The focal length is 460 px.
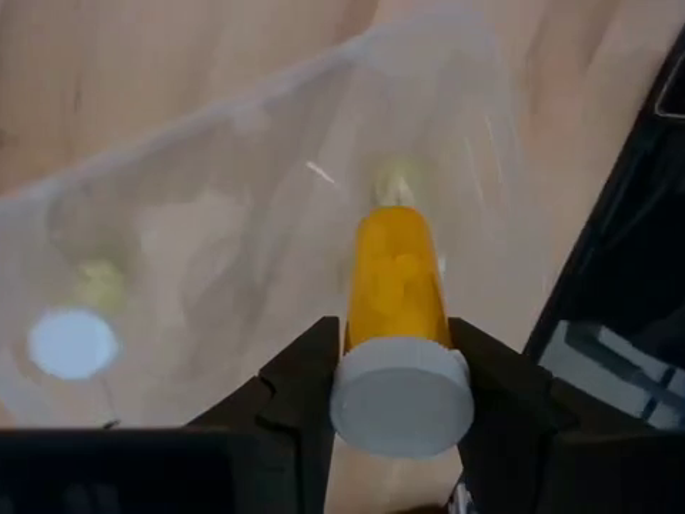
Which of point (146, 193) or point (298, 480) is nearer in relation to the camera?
point (298, 480)

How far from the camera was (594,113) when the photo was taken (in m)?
0.29

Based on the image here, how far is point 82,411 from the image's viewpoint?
9.31 inches

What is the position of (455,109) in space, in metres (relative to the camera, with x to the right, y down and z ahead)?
(0.063, -0.082, 0.257)

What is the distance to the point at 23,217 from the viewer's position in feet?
0.66

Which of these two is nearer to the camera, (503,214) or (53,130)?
(53,130)

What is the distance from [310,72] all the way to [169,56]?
0.208 ft

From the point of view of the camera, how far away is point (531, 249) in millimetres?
312

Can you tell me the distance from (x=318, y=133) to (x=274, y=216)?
0.05m

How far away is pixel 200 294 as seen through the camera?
0.24 meters

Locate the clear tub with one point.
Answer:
(219, 186)

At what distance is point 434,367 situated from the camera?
0.08m

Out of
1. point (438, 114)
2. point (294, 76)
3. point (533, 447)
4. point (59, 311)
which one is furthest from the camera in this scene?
point (438, 114)

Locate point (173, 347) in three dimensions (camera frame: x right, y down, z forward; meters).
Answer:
(-0.089, 0.048, 0.243)

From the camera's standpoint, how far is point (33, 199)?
0.20 meters

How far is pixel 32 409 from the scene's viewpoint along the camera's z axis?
227mm

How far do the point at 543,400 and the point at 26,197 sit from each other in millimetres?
215

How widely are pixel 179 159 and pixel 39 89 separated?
59mm
